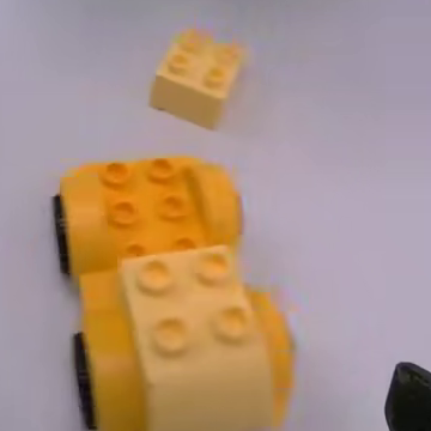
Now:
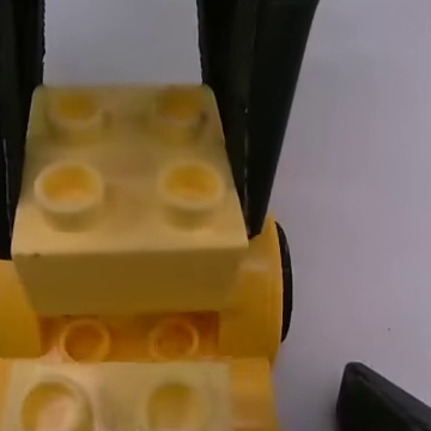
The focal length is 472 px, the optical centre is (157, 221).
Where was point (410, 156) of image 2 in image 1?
[363, 293]
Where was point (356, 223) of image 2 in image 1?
[302, 331]
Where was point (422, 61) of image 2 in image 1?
[404, 218]
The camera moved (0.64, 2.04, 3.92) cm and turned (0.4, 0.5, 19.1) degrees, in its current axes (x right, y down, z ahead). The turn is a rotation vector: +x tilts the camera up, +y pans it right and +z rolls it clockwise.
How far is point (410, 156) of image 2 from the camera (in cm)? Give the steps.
Match in image 1: (363, 293)
Lens distortion: small
Corrected for the turn = (363, 293) rotated by (-0.4, -0.5, -19.1) degrees = (371, 226)
Shift in y = 226 - 156 = 70 px
Pixels from centre = 226 - 221 = 5 px
Depth = (focal length * move down - pixels from centre * move ahead) / shift = (472 * 2.04 - 5 * 3.92) / 70 = (962.88 - 19.6) / 70 = 943.28 / 70 = 13.5 cm
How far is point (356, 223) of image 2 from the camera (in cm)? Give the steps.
Match in image 1: (302, 331)
Lens distortion: small
Corrected for the turn = (302, 331) rotated by (-0.4, -0.5, -19.1) degrees = (326, 281)
Shift in y = 281 - 223 = 58 px
Pixels from centre = 281 - 221 = 60 px
Depth = (focal length * move down - pixels from centre * move ahead) / shift = (472 * 2.04 - 60 * 3.92) / 58 = (962.88 - 235.2) / 58 = 727.68 / 58 = 12.5 cm
